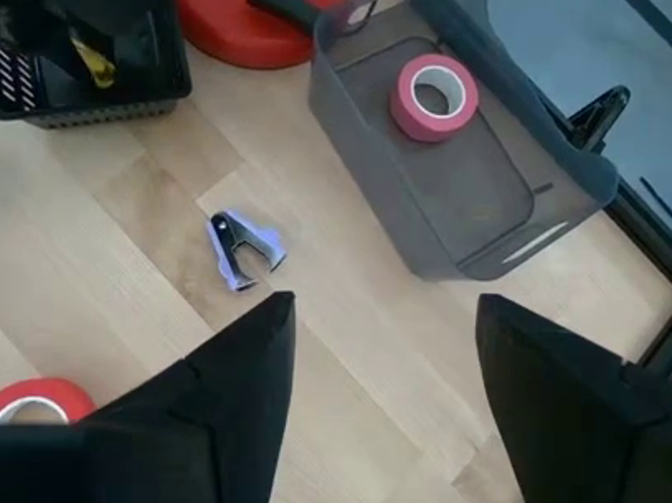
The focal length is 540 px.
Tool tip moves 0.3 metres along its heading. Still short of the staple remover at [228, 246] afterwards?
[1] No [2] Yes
1
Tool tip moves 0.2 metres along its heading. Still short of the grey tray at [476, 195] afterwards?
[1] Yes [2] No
1
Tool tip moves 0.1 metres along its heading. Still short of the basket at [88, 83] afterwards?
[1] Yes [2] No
1
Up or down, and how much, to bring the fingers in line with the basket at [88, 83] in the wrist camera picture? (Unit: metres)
up by 0.018 metres
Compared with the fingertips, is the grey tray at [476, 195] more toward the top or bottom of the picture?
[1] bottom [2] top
2
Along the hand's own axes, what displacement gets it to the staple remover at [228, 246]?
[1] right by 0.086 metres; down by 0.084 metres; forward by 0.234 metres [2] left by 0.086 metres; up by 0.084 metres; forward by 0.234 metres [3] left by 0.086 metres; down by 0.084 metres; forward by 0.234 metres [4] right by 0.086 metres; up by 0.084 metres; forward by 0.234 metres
3
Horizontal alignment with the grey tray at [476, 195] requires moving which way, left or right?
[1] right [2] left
1
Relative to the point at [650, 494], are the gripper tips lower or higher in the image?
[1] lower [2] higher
2
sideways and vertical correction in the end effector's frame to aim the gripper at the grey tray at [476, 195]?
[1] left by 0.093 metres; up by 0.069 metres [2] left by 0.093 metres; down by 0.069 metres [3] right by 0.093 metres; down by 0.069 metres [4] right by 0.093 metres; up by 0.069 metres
3
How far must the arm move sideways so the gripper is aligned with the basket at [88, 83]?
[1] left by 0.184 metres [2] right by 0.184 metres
1
